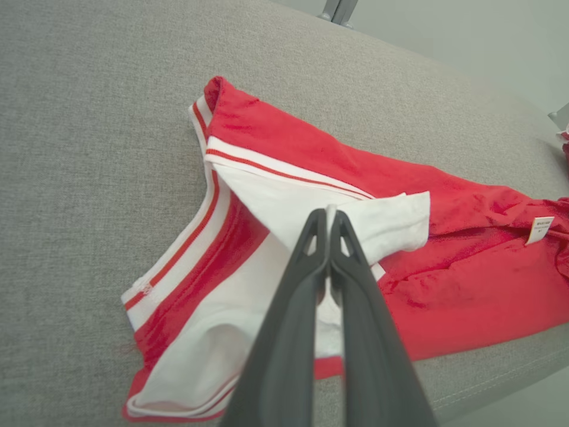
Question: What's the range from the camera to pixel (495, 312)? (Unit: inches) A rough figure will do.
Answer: 9 inches.

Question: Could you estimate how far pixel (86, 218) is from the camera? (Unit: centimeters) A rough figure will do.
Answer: 18 centimeters.

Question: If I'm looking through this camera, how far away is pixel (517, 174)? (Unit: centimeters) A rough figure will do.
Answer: 34 centimeters.

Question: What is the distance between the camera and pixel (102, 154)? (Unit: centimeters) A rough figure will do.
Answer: 19 centimeters.

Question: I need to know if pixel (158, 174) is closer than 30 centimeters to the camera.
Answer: Yes.

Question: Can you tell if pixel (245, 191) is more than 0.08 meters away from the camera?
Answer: Yes.

